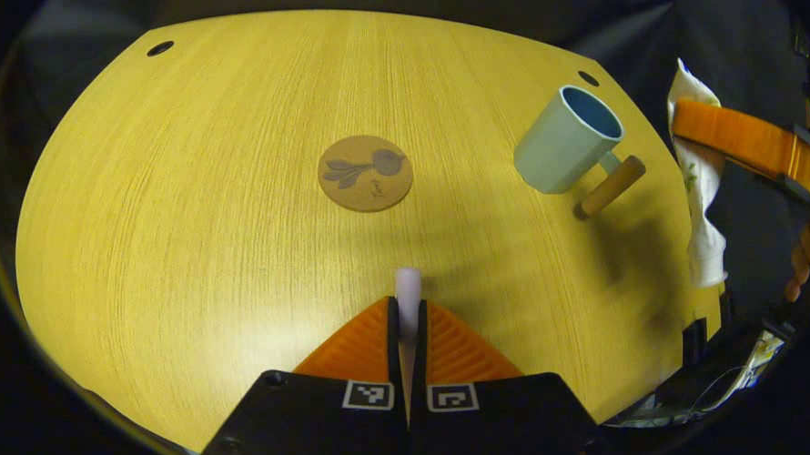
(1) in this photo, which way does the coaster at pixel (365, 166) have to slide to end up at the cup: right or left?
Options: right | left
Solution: right
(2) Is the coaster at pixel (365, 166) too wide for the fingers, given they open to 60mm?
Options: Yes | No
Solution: Yes
